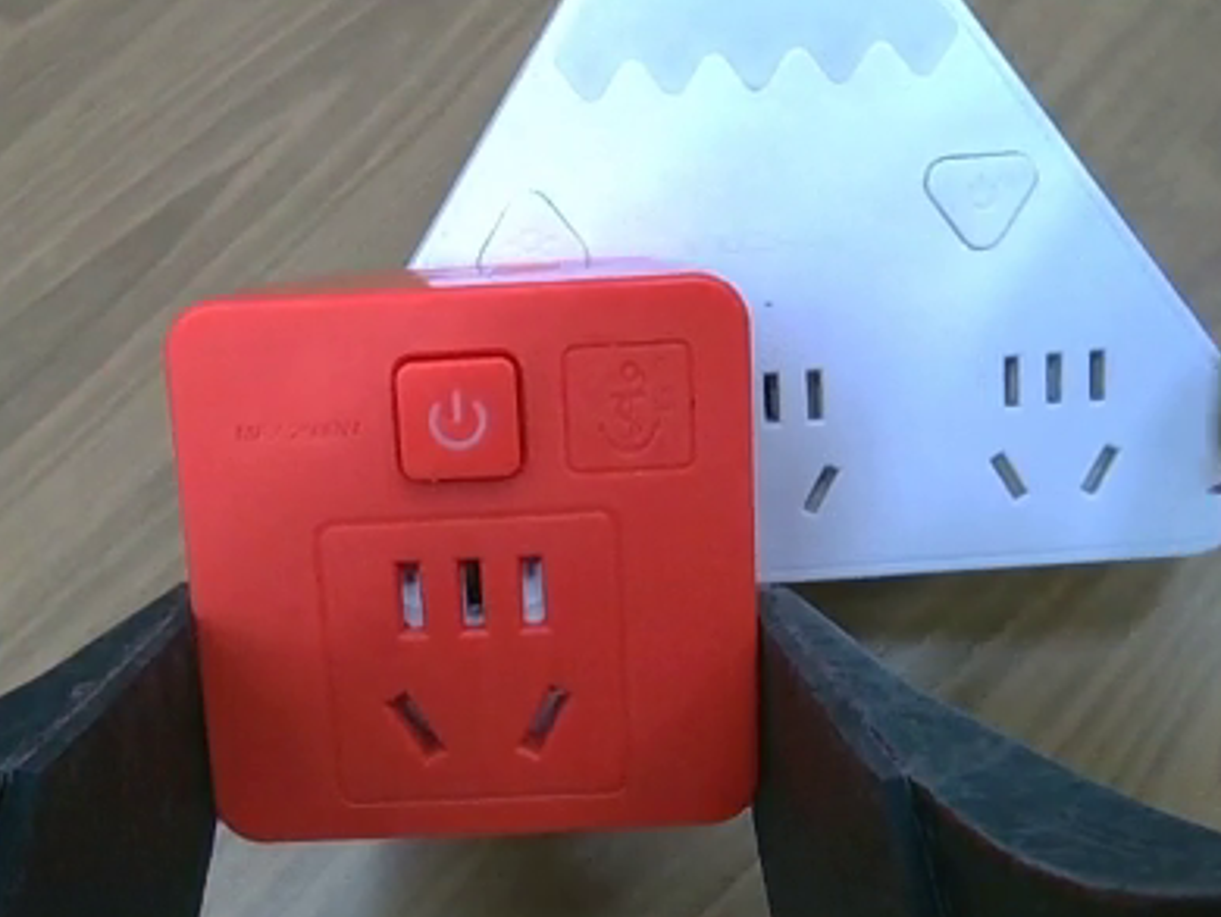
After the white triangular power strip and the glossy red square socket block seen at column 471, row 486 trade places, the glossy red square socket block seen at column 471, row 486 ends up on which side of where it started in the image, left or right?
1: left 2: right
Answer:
2: right
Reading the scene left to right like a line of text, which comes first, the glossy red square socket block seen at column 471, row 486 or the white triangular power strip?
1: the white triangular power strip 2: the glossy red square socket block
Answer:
2: the glossy red square socket block
